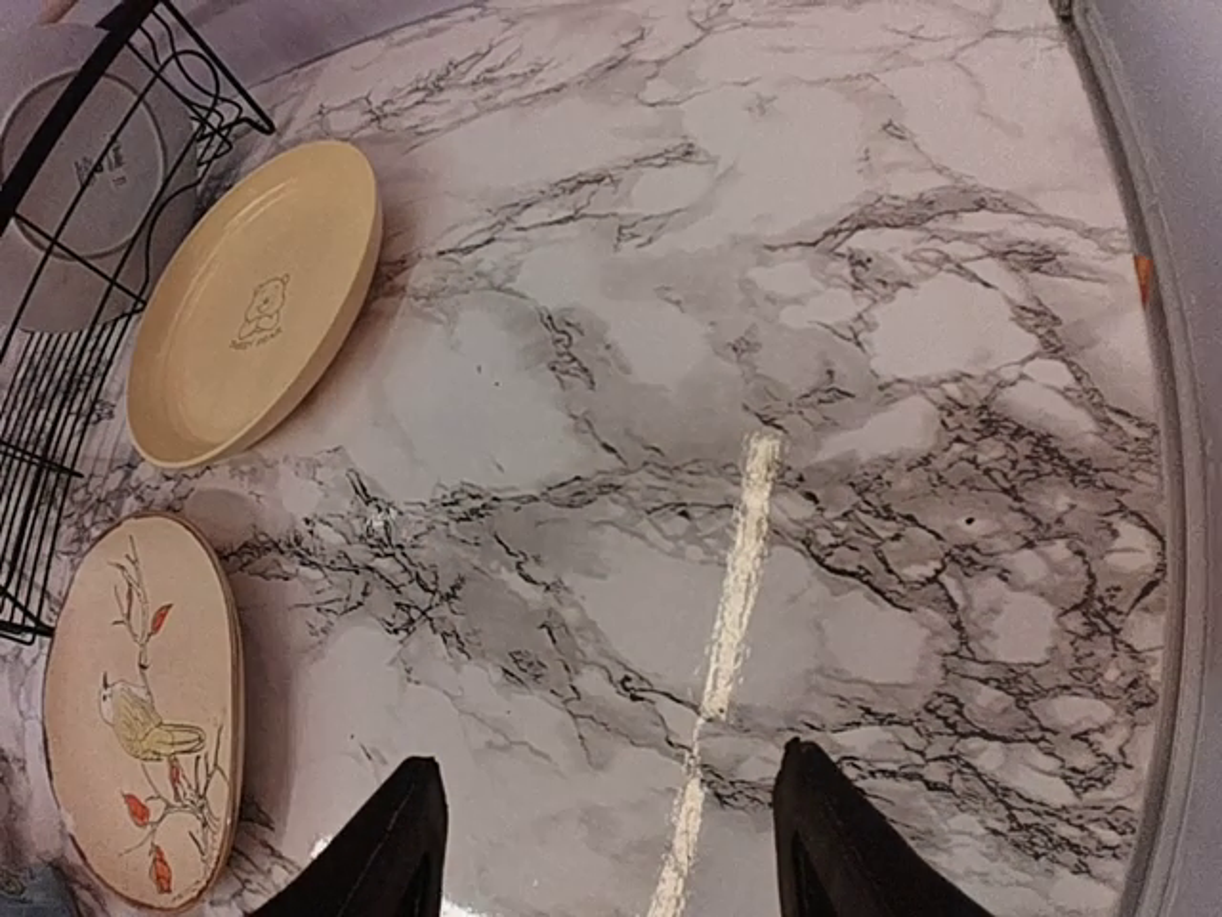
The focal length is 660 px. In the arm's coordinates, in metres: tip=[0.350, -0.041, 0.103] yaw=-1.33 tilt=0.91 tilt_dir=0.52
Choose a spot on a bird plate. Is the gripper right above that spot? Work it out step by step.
Bird plate: pixel (142, 692)
Going straight down, the gripper lands at: (716, 747)
Offset right in the picture ≈ -0.272 m
Offset up in the picture ≈ 0.002 m
Picture right, in the arm's axes = (cos(yaw), sin(yaw)) = (cos(-1.33), sin(-1.33)) = (0.238, -0.971)
Picture up, in the arm's axes = (-sin(yaw), cos(yaw)) = (0.971, 0.238)
Move = offset right · picture right + offset up · picture up = -0.272 · (0.238, -0.971) + 0.002 · (0.971, 0.238) = (-0.063, 0.265) m
Target = tip + move = (0.350, -0.041) + (-0.063, 0.265) = (0.287, 0.224) m
Length of the move = √((-0.063)² + 0.265²) = 0.272 m
Lined up (within 0.02 m)? 0.272 ≥ 0.02, so no
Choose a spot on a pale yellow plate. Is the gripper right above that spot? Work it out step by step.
Pale yellow plate: pixel (260, 295)
Going straight down, the gripper lands at: (716, 747)
Offset right in the picture ≈ -0.234 m
Offset up in the picture ≈ 0.221 m
Picture right, in the arm's axes = (cos(yaw), sin(yaw)) = (cos(-1.33), sin(-1.33)) = (0.238, -0.971)
Picture up, in the arm's axes = (-sin(yaw), cos(yaw)) = (0.971, 0.238)
Move = offset right · picture right + offset up · picture up = -0.234 · (0.238, -0.971) + 0.221 · (0.971, 0.238) = (0.159, 0.280) m
Target = tip + move = (0.350, -0.041) + (0.159, 0.280) = (0.509, 0.239) m
Length of the move = √(0.159² + 0.280²) = 0.322 m
Lined up (within 0.02 m)? 0.322 ≥ 0.02, so no
